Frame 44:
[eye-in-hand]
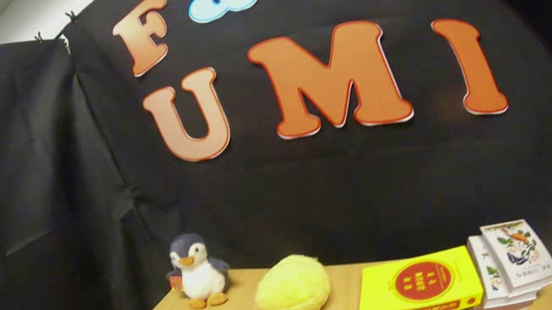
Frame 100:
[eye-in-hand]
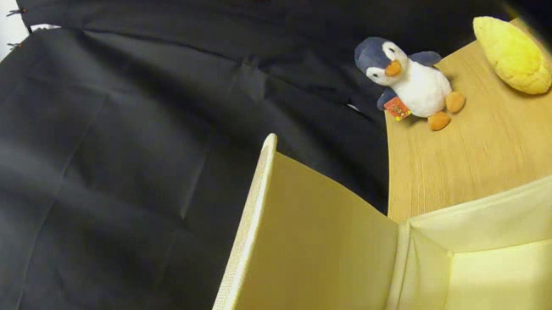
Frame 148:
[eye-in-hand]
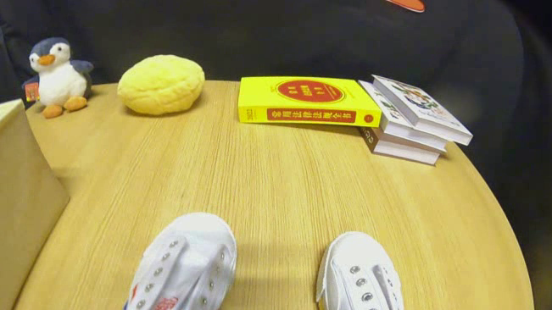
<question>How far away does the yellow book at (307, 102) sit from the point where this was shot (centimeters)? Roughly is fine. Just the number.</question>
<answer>50</answer>
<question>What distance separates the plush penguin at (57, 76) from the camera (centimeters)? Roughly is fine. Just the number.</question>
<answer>45</answer>
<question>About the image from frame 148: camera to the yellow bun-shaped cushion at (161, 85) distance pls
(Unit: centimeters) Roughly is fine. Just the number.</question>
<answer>44</answer>
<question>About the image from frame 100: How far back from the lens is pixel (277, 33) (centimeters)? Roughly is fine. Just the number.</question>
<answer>77</answer>
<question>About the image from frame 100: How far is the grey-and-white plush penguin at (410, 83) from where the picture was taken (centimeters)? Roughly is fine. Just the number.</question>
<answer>46</answer>
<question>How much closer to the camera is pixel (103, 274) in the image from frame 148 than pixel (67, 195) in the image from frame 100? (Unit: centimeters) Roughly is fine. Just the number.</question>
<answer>37</answer>
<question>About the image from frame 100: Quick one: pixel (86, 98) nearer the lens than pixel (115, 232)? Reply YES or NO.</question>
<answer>NO</answer>
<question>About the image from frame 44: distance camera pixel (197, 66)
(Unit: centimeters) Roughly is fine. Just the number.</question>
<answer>79</answer>
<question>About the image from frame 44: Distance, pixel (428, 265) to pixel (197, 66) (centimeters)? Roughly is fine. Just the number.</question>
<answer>85</answer>
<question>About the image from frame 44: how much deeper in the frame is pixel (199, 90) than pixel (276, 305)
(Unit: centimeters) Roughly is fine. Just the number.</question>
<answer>32</answer>
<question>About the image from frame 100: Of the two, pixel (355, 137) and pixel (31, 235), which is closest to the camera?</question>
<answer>pixel (31, 235)</answer>
